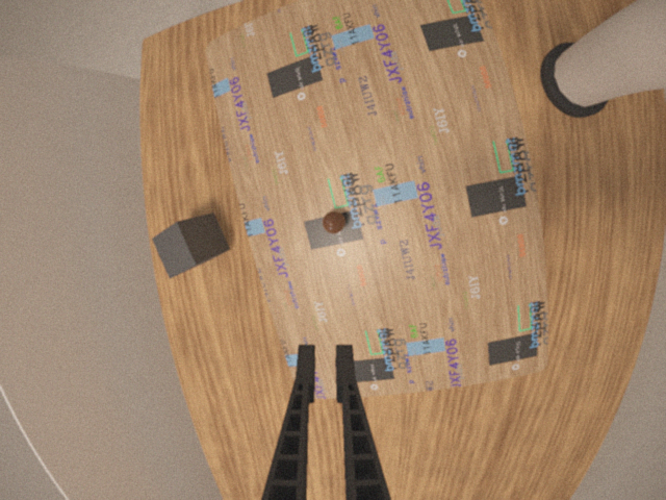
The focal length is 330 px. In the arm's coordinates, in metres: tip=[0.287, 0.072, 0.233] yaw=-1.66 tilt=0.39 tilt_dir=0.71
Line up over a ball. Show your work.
Ball: at (333, 222)
Spot straight below the gripper: (386, 242)
Gap right in the picture: about -0.058 m
Gap up in the picture: about 0.025 m
Picture right, in the arm's axes = (cos(yaw), sin(yaw)) = (cos(-1.66), sin(-1.66)) = (-0.089, -0.996)
Picture up, in the arm's axes = (-sin(yaw), cos(yaw)) = (0.996, -0.089)
Move = gap right * picture right + gap up * picture up = -0.058 * (-0.089, -0.996) + 0.025 * (0.996, -0.089) = (0.030, 0.056) m
New position = tip + move = (0.287, 0.072) + (0.030, 0.056) = (0.317, 0.128) m
Length of the move = sqrt(0.030^2 + 0.056^2) = 0.064 m
Already lined up (within 0.02 m)? 0.064 >= 0.02, so no
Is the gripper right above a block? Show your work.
Block: at (189, 244)
Spot straight below the gripper: (386, 242)
Gap right in the picture: about -0.225 m
Gap up in the picture: about -0.001 m
Picture right, in the arm's axes = (cos(yaw), sin(yaw)) = (cos(-1.66), sin(-1.66)) = (-0.089, -0.996)
Picture up, in the arm's axes = (-sin(yaw), cos(yaw)) = (0.996, -0.089)
Move = gap right * picture right + gap up * picture up = -0.225 * (-0.089, -0.996) + (-0.001) * (0.996, -0.089) = (0.019, 0.224) m
New position = tip + move = (0.287, 0.072) + (0.019, 0.224) = (0.306, 0.296) m
Length of the move = sqrt(0.019^2 + 0.224^2) = 0.225 m
Lined up (within 0.02 m)? 0.225 >= 0.02, so no
